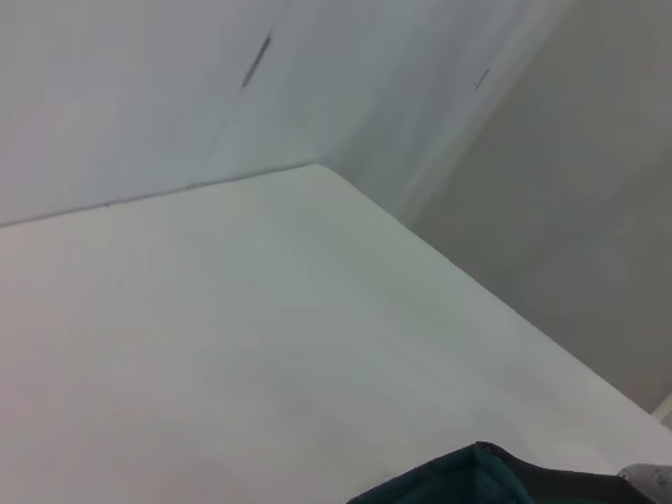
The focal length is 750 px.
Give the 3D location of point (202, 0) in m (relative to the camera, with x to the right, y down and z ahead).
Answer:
(-0.082, -0.155, 0.463)

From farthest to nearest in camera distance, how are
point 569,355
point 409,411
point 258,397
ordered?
point 569,355
point 409,411
point 258,397

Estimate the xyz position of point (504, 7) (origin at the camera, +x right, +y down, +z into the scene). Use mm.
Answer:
(234, -339, 1038)

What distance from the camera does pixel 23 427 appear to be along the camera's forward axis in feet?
1.183

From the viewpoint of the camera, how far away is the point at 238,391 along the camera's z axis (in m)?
0.467

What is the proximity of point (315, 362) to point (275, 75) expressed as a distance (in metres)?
0.237

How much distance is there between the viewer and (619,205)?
4.869ft

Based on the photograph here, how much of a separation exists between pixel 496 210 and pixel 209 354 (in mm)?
1202

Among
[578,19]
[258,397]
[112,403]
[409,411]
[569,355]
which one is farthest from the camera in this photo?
[578,19]

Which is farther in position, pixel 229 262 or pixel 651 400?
pixel 651 400

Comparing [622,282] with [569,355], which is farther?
[622,282]

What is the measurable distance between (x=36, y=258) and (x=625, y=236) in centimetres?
128.1

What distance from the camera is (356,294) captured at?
25.98 inches

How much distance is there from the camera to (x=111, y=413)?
0.397 m

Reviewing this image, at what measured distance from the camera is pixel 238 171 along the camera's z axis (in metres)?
0.688

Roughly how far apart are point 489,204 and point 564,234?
0.166 meters

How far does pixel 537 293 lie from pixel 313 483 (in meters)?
1.241

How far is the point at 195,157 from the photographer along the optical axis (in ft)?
1.968

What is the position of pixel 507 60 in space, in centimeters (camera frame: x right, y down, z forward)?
(30.0, -33.3, 130.0)

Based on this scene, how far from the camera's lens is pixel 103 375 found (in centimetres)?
41.5

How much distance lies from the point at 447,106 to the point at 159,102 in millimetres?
740

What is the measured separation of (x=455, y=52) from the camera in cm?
99.0

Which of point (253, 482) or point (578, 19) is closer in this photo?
point (253, 482)
